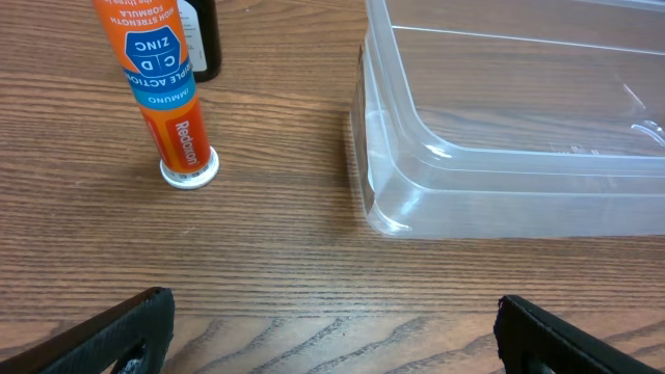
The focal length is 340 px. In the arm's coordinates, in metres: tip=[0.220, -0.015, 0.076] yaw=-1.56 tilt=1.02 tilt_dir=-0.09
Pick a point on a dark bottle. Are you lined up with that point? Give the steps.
Dark bottle: at (202, 57)
Where the gripper would land if lowered vertically: (302, 346)
Offset right in the image ≈ -0.082 m
Offset up in the image ≈ 0.178 m
Image right, in the arm's axes = (cos(yaw), sin(yaw)) = (cos(-1.56), sin(-1.56)) = (0.011, -1.000)
Image up, in the arm's axes = (-sin(yaw), cos(yaw)) = (1.000, 0.011)
Move = offset right × image right + offset up × image up = -0.082 × (0.011, -1.000) + 0.178 × (1.000, 0.011) = (0.177, 0.084) m
New position = tip + move = (0.220, -0.015) + (0.177, 0.084) = (0.397, 0.069) m
Distance to move = √(0.177² + 0.084²) = 0.196 m
Lined up (within 0.02 m)? 0.196 ≥ 0.02, so no
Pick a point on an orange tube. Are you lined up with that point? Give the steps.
Orange tube: at (141, 24)
Where the gripper would land if lowered vertically: (302, 346)
Offset right in the image ≈ -0.071 m
Offset up in the image ≈ 0.089 m
Image right, in the arm's axes = (cos(yaw), sin(yaw)) = (cos(-1.56), sin(-1.56)) = (0.011, -1.000)
Image up, in the arm's axes = (-sin(yaw), cos(yaw)) = (1.000, 0.011)
Move = offset right × image right + offset up × image up = -0.071 × (0.011, -1.000) + 0.089 × (1.000, 0.011) = (0.088, 0.072) m
New position = tip + move = (0.220, -0.015) + (0.088, 0.072) = (0.308, 0.057) m
Distance to move = √(0.088² + 0.072²) = 0.114 m
Lined up (within 0.02 m)? 0.114 ≥ 0.02, so no
